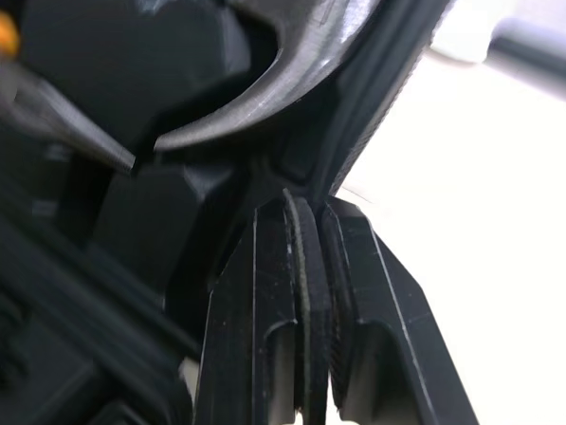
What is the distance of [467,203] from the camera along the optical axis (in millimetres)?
287

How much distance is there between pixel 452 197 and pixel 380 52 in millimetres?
236

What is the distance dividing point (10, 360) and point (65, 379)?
0.02 meters

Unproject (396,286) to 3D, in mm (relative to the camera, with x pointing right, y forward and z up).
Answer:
(19, 64, -13)

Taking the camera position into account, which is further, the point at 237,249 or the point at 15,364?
the point at 15,364

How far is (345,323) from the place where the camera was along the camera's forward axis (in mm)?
60

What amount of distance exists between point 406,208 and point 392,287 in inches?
8.42

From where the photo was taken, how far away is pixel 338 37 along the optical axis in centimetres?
7.8

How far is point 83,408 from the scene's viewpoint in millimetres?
114

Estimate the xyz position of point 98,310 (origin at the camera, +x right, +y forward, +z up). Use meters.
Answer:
(-0.061, 0.122, -0.032)

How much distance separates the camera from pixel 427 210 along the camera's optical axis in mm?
269

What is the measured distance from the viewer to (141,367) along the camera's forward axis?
11.7 centimetres

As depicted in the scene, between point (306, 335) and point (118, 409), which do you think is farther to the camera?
point (118, 409)

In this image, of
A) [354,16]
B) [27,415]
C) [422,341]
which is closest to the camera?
[422,341]

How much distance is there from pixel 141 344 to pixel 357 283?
3.41 inches

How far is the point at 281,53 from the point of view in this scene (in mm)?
82

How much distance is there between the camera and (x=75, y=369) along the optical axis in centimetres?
11.5

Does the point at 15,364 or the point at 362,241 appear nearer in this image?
the point at 362,241

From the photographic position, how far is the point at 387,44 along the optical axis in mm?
80

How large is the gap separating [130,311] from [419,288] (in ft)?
0.31

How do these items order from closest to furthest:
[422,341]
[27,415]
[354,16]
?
1. [422,341]
2. [354,16]
3. [27,415]

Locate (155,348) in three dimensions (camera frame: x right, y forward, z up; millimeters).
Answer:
(-41, 120, -44)
